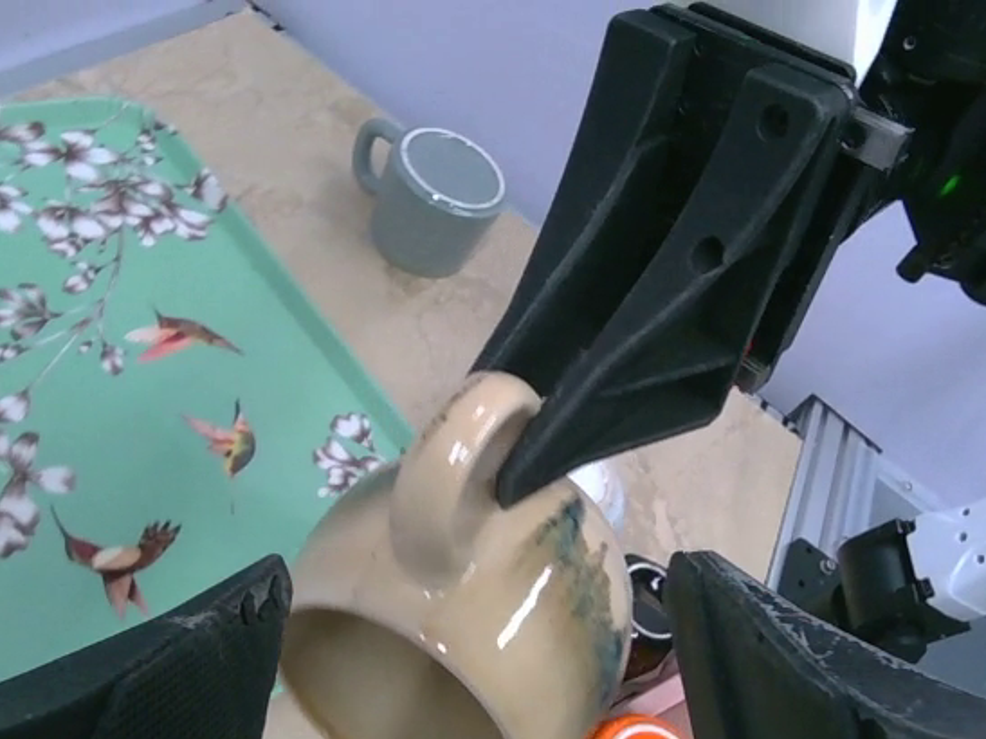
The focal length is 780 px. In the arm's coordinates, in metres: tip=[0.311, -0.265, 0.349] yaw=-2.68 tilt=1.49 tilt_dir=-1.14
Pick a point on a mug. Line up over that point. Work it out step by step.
Mug: pixel (480, 615)
Spot straight below the gripper: (419, 652)
Error right in the image: about 0.013 m
Error up in the image: about 0.009 m
Image right, in the arm's axes = (cos(yaw), sin(yaw)) = (cos(-2.68), sin(-2.68)) = (-0.895, -0.445)
Image up, in the arm's axes = (-sin(yaw), cos(yaw)) = (0.445, -0.895)
Move = error right * image right + error up * image up = 0.013 * (-0.895, -0.445) + 0.009 * (0.445, -0.895) = (-0.008, -0.014) m
Target = tip + move = (0.311, -0.265) + (-0.008, -0.014) = (0.303, -0.279) m
Distance to move = sqrt((-0.008)^2 + (-0.014)^2) = 0.016 m
Already lined up (within 0.02 m)? 0.016 < 0.02, so yes
